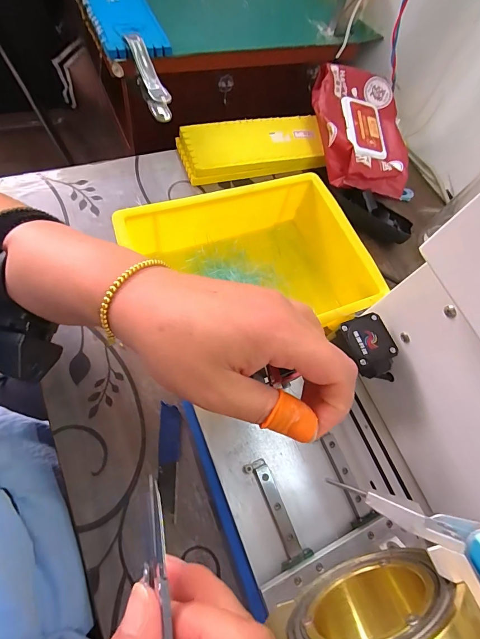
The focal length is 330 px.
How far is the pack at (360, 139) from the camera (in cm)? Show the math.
Opposite edges: (345, 65), (374, 193)
Physical span across the view ~ 18.4 cm
Span in the image = sqrt((374 - 345)**2 + (193 - 65)**2) = 131 px
Distance from the camera = focal length * physical span / span in the image = 330 * 18.4 / 131 = 46.4 cm
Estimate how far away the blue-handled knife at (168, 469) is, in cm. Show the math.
Opposite edges: (171, 405), (166, 515)
Physical span across the view ~ 10.3 cm
Span in the image = sqrt((171 - 166)**2 + (515 - 405)**2) = 110 px
Distance from the camera = focal length * physical span / span in the image = 330 * 10.3 / 110 = 30.9 cm
